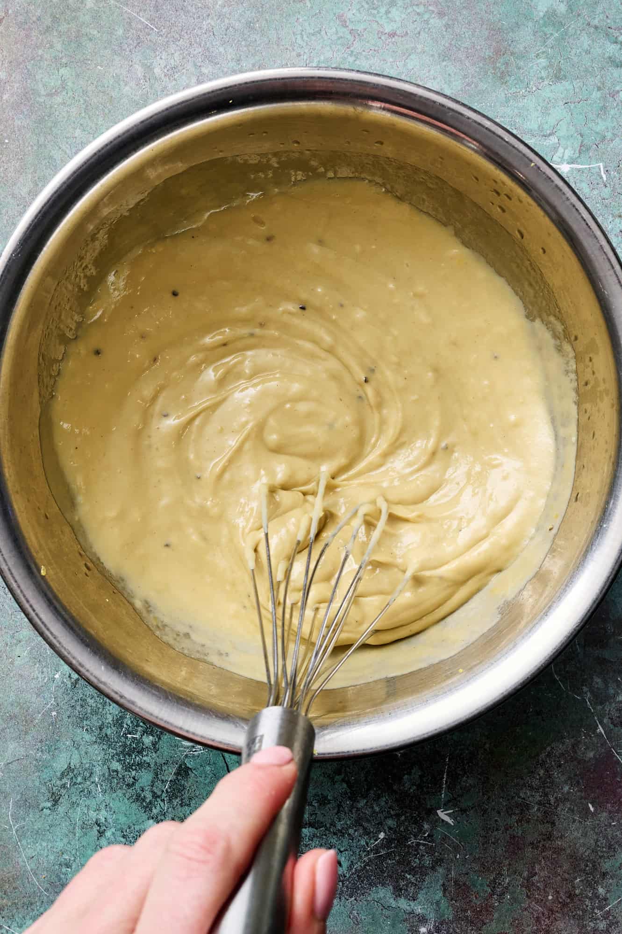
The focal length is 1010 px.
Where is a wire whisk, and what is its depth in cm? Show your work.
Pixel: (317, 651)
Opposite edges: (287, 705), (326, 471)
Size in pixels = sqrt((326 - 287)**2 + (705 - 471)**2) = 237 px
True size ~ 8.2 cm
Distance from the camera = focal length * true size / size in pixels = 1010 * 8.2 / 237 = 34.9 cm
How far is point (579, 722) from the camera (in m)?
0.367
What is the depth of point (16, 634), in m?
0.381
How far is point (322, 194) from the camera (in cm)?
37.4
